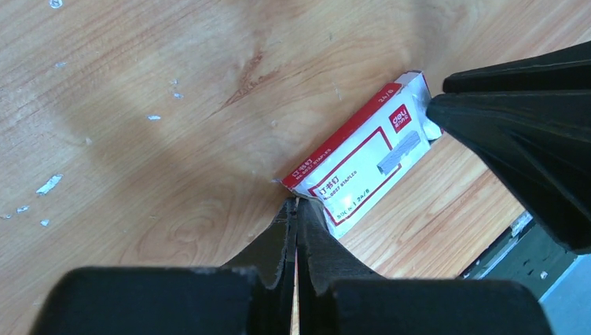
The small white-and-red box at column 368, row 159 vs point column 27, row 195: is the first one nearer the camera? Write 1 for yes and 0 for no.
0
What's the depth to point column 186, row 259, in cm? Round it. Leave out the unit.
14
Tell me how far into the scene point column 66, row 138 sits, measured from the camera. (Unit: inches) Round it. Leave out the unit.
4
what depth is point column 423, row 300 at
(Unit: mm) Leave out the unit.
32
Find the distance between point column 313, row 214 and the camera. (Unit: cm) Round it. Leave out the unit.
12
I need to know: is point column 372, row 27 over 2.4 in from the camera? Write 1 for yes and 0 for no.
1
